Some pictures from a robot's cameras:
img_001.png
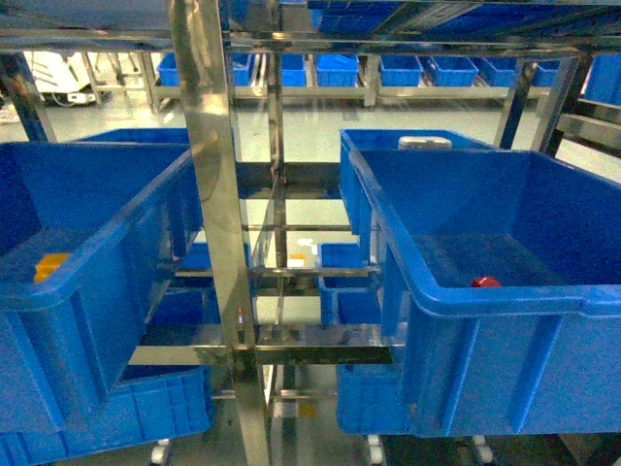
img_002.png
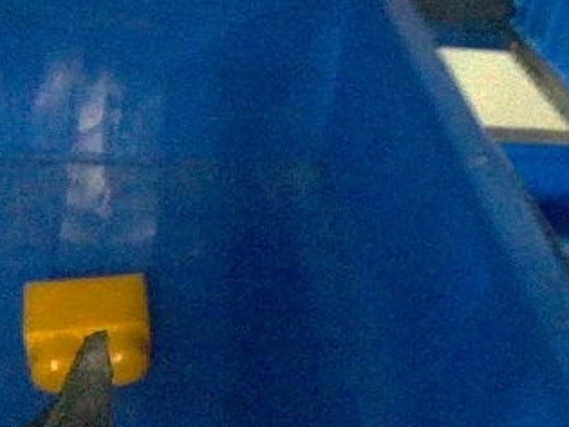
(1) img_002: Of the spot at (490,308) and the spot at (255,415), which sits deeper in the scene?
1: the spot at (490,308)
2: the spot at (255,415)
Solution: 2
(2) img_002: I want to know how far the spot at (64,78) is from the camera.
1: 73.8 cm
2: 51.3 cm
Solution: 2
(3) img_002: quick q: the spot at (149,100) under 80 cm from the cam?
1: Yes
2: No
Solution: 1
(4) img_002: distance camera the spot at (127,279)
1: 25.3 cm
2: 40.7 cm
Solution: 2
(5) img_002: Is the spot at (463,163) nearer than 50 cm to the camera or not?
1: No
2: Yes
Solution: 2
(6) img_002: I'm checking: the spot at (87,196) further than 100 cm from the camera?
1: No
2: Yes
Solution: 1
